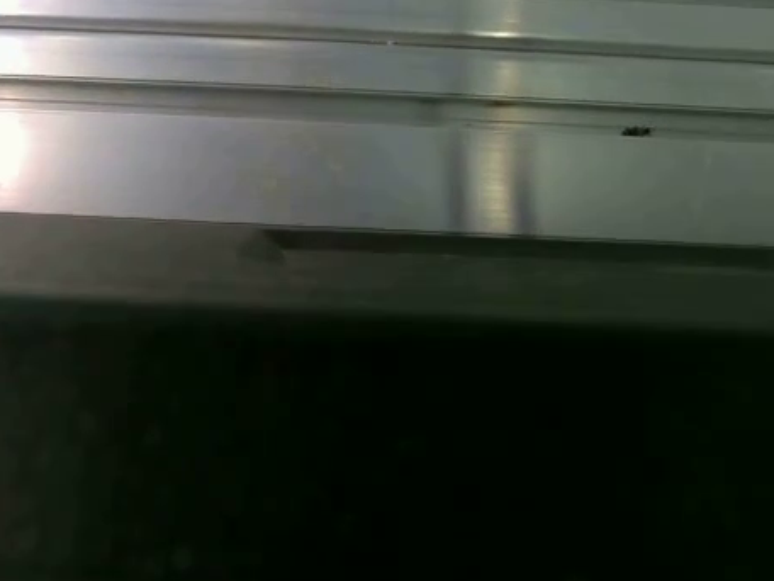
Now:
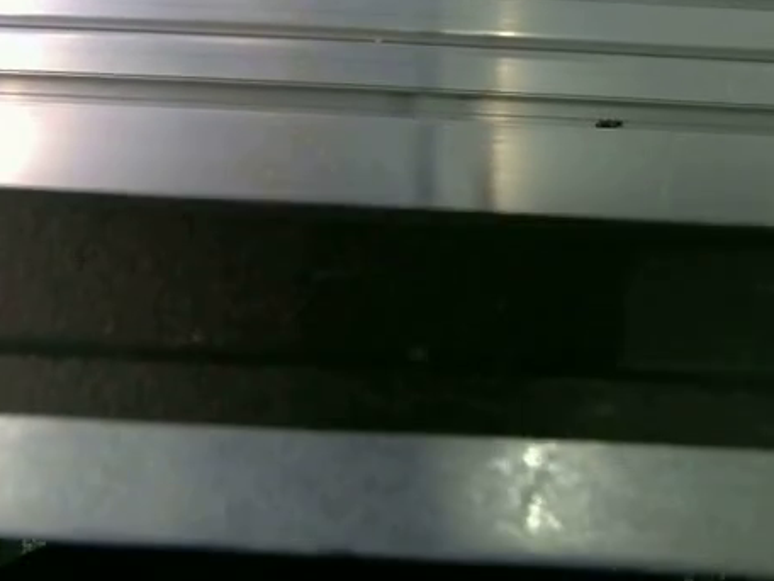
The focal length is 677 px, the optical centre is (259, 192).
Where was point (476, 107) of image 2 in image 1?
[493, 114]
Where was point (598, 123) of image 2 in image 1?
[624, 130]
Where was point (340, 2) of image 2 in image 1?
[347, 1]
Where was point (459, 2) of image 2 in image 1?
[473, 1]
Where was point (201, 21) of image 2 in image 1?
[200, 21]
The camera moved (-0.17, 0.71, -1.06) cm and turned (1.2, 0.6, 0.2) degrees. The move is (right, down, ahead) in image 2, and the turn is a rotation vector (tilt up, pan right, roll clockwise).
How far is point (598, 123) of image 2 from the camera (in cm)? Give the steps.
Same point in image 1: (624, 130)
Lens distortion: small
Corrected for the turn = (624, 130) rotated by (-1.2, -0.6, -0.2) degrees = (614, 143)
Shift in y = 143 - 123 = 20 px
Pixels from centre = 143 - 192 = -49 px
Depth = (focal length * move down - pixels from centre * move ahead) / shift = (677 * 0.71 - (-49) * (-1.06)) / 20 = (480.67 - 51.94) / 20 = 428.73 / 20 = 21.4 cm
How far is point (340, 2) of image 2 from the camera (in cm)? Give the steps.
Same point in image 1: (347, 1)
Lens distortion: small
Corrected for the turn = (347, 1) rotated by (-1.2, -0.6, -0.2) degrees = (339, 16)
Shift in y = 16 - 2 = 14 px
Pixels from centre = 16 - 192 = -176 px
Depth = (focal length * move down - pixels from centre * move ahead) / shift = (677 * 0.71 - (-176) * (-1.06)) / 14 = (480.67 - 186.56) / 14 = 294.11 / 14 = 21.0 cm
